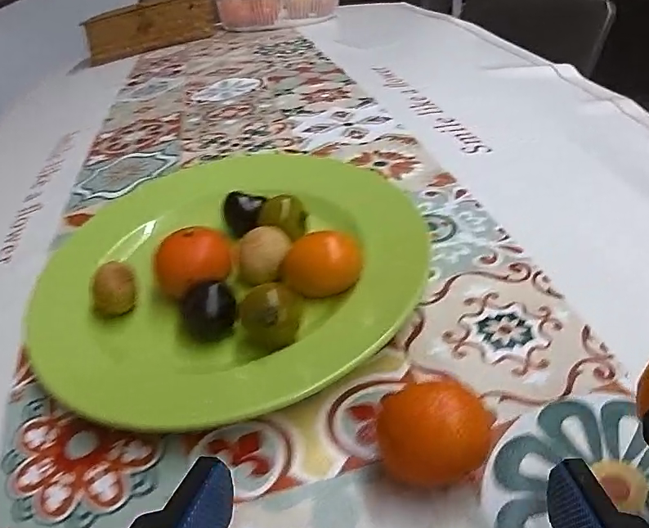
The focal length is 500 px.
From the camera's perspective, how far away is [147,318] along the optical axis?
0.811 feet

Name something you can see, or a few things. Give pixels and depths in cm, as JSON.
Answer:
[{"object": "loose orange", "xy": [432, 434], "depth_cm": 14.8}, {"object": "wooden box", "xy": [150, 26], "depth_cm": 86.5}, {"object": "plastic tub", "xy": [276, 0], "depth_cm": 85.2}, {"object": "green plate", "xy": [136, 367], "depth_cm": 21.6}]

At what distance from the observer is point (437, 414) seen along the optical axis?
0.494 ft

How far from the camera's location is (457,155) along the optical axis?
376 millimetres

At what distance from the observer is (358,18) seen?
0.916 metres

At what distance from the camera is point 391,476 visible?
0.170 m

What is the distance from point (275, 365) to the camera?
0.659 ft

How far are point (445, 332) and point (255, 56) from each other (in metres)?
0.608

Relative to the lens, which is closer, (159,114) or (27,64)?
(159,114)

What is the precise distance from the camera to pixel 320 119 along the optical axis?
1.497ft

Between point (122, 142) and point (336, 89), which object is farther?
point (336, 89)

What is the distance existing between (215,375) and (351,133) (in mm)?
276

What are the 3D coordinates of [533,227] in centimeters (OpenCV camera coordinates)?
(12.7, -2.5, 29.0)

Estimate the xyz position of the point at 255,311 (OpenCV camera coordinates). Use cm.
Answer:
(-2.9, 1.9, 21.0)

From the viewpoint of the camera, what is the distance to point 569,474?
3.75 inches

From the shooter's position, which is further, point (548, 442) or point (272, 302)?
point (272, 302)

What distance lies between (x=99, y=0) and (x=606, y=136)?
5.976 feet

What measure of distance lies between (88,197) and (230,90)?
0.819 ft
